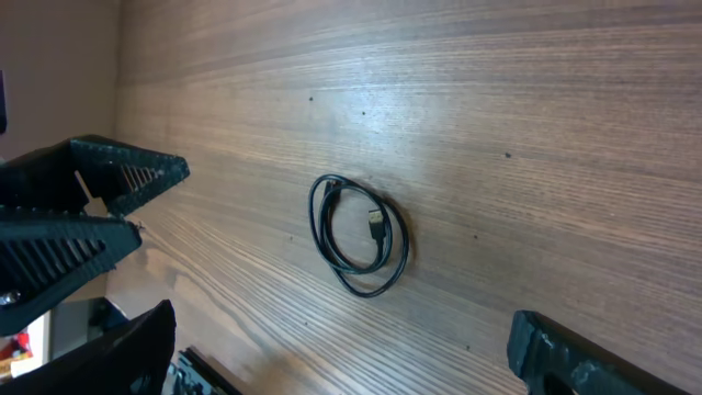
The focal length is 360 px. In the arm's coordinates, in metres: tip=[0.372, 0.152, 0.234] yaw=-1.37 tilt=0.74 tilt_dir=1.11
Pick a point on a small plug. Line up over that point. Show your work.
Small plug: pixel (376, 224)
Going straight down, the gripper lands at: (521, 238)
Gap right in the image ≈ -0.125 m
Gap up in the image ≈ 0.007 m
Image right, in the arm's axes = (cos(yaw), sin(yaw)) = (cos(-1.37), sin(-1.37)) = (0.199, -0.980)
Image up, in the arm's axes = (-sin(yaw), cos(yaw)) = (0.980, 0.199)
Move = gap right * image right + gap up * image up = -0.125 * (0.199, -0.980) + 0.007 * (0.980, 0.199) = (-0.018, 0.124) m
Goal = tip + move = (0.372, 0.152) + (-0.018, 0.124) = (0.354, 0.276) m
Distance to move = sqrt((-0.018)^2 + 0.124^2) = 0.125 m
Lined up before the move (within 0.02 m)? 0.125 >= 0.02, so no
